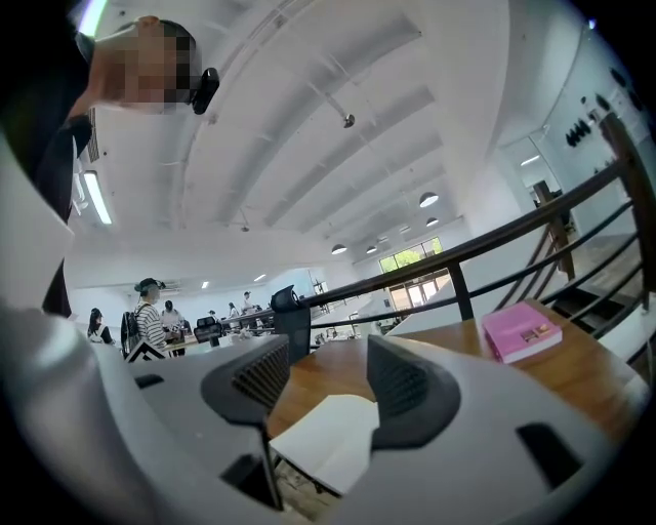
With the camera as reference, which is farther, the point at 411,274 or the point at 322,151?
the point at 322,151

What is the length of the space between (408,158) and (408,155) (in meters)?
0.089

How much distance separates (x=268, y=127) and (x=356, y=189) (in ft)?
10.034

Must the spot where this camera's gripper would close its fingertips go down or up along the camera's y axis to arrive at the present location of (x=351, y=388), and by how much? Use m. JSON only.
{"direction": "down", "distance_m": 0.316}

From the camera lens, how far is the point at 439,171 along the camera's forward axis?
3980 millimetres

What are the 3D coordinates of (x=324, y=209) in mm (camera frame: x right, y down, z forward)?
(-121, -1691, 5068)

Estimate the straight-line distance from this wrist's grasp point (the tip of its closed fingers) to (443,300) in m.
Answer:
0.796

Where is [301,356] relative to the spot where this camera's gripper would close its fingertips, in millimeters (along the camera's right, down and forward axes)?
(-154, 541, 747)

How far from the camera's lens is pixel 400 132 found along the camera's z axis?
8.709ft

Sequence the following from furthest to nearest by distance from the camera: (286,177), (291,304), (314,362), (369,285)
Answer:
(286,177)
(291,304)
(369,285)
(314,362)

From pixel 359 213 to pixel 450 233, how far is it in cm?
345.4

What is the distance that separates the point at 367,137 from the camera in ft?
8.797

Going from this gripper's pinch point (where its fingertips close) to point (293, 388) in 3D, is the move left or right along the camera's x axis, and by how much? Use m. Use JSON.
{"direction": "left", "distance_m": 0.112}

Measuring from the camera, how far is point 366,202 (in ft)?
16.337

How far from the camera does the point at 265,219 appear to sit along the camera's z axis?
15.471ft

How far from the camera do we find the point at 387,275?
79.7 cm

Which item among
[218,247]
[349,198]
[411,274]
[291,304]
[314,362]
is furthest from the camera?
[349,198]

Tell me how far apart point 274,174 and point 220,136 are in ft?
4.705

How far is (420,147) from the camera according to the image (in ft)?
10.275

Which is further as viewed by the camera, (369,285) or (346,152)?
(346,152)

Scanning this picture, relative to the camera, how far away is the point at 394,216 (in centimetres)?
562.1

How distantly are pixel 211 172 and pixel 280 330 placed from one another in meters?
3.038

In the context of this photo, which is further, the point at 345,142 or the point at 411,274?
the point at 345,142

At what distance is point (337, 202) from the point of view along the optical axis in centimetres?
479.3

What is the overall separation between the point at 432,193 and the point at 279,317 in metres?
4.059

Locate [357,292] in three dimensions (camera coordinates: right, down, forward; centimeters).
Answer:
(17.6, 19.9, 91.2)

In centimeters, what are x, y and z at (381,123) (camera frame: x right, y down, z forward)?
(108.9, -275.9, 243.4)
